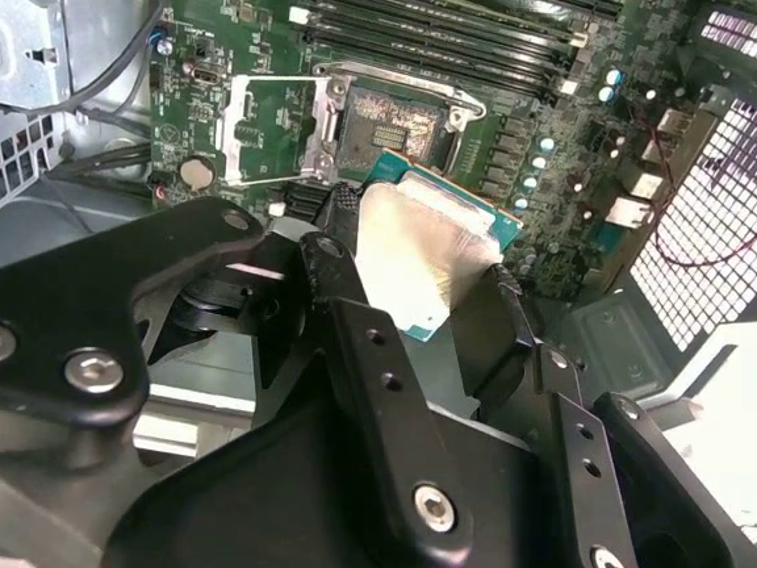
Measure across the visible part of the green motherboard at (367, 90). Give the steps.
Real size ~ 28.2 cm
Endpoints: (164, 54), (647, 140)
Size in the image = sqrt((647 - 164)**2 + (140 - 54)**2) = 491 px
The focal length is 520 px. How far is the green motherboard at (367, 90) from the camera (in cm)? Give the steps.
Distance = focal length * real size / size in the image = 520 * 28.2 / 491 = 29.9 cm
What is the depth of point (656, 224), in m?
0.30
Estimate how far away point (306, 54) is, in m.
0.29
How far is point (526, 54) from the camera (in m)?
0.28
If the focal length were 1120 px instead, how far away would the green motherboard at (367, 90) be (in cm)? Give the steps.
Distance = focal length * real size / size in the image = 1120 * 28.2 / 491 = 64.3 cm
